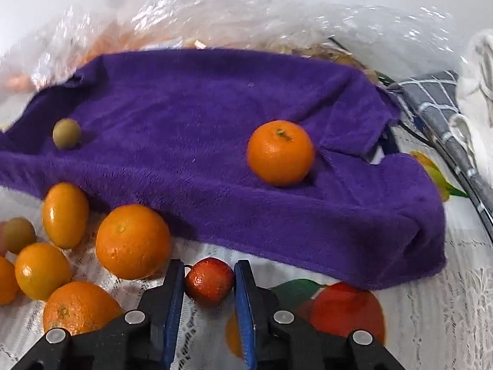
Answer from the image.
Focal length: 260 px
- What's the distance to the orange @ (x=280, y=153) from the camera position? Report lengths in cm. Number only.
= 14.2
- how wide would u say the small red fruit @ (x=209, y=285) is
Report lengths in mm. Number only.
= 20
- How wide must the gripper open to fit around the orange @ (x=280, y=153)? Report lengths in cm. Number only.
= 4.1
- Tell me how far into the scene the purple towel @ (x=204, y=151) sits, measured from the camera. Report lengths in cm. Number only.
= 19.2
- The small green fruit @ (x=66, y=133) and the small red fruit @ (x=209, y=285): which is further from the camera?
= small green fruit
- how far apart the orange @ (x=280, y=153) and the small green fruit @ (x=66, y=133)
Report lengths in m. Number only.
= 0.175
